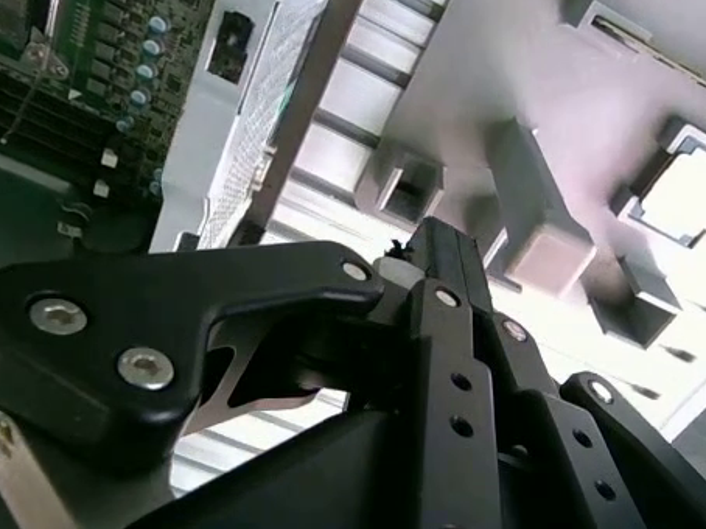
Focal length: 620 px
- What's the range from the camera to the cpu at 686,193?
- The depth is 0.344 meters.
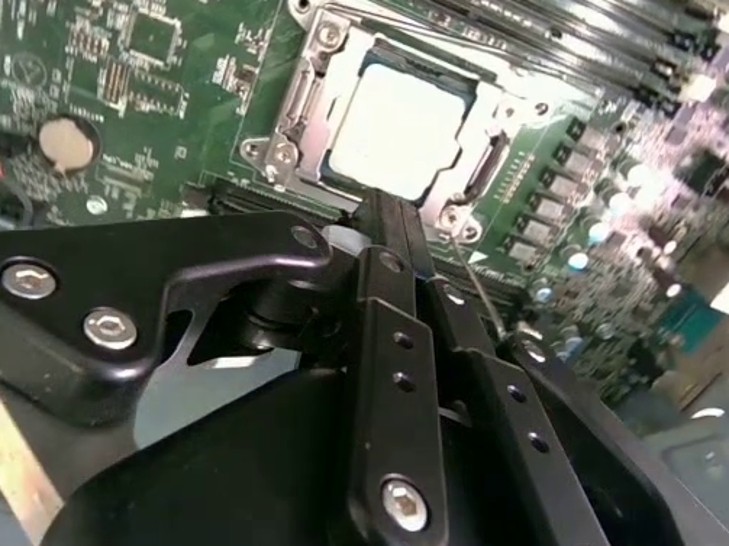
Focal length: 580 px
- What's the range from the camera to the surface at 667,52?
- The depth is 0.200 meters.
